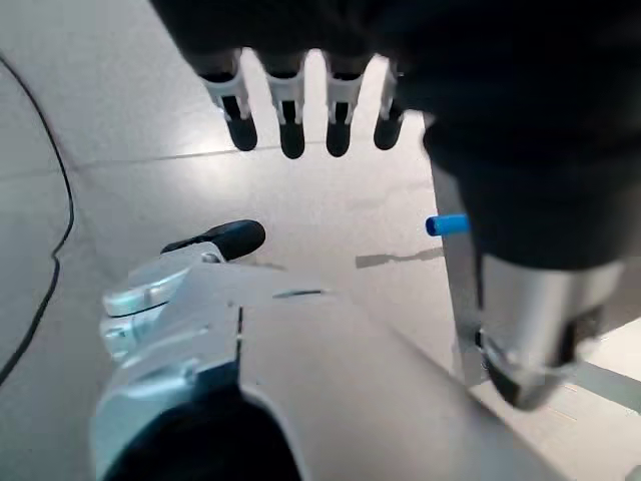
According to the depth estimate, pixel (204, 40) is twelve centimetres from the camera.
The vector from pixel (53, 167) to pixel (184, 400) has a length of sixty-three centimetres.
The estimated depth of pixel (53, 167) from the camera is fifty-four centimetres.
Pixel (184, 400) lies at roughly eleven centimetres from the camera.
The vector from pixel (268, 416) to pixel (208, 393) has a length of two centimetres.
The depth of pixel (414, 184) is seventy-two centimetres.
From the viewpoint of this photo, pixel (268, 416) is ten centimetres away.
